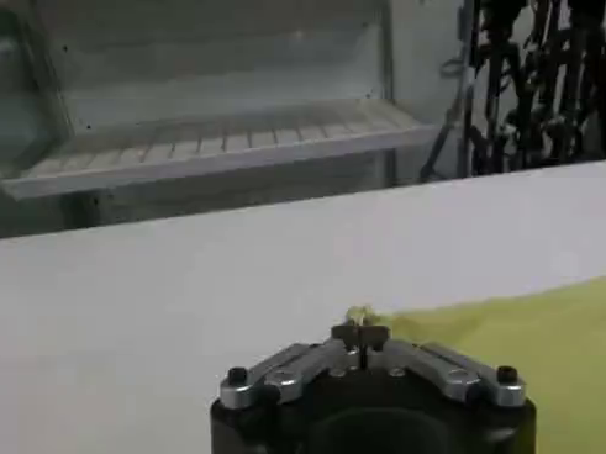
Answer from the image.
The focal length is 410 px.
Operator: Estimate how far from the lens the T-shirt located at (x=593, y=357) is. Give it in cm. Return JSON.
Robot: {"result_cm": 23.2}
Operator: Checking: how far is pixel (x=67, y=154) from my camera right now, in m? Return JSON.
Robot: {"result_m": 0.994}
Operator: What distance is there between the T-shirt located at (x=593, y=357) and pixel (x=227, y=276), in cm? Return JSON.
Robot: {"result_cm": 26.7}
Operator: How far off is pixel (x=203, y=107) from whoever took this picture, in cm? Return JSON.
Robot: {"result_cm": 118.9}
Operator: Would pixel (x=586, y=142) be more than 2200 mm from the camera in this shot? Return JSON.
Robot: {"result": false}
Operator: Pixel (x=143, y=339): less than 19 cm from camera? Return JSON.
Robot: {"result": false}
